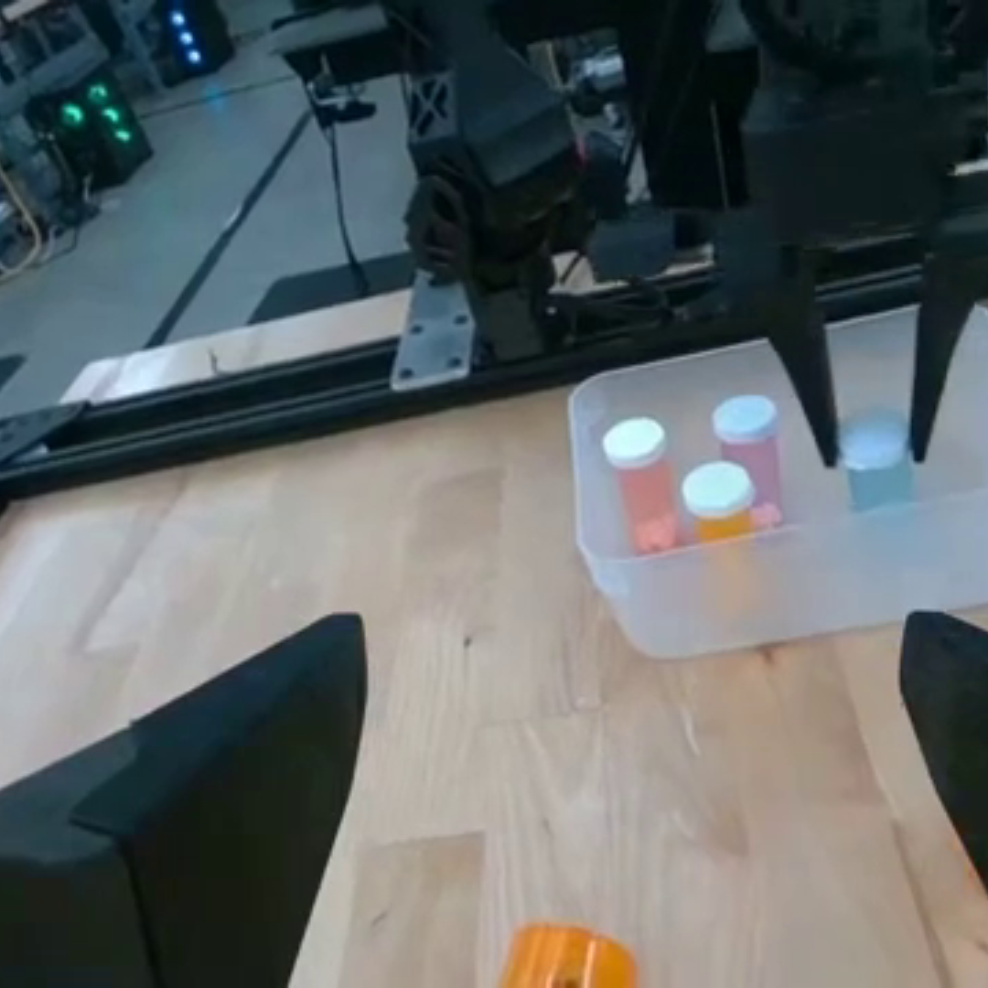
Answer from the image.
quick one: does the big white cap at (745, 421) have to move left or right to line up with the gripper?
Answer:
Left
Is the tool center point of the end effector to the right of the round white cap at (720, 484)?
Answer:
No
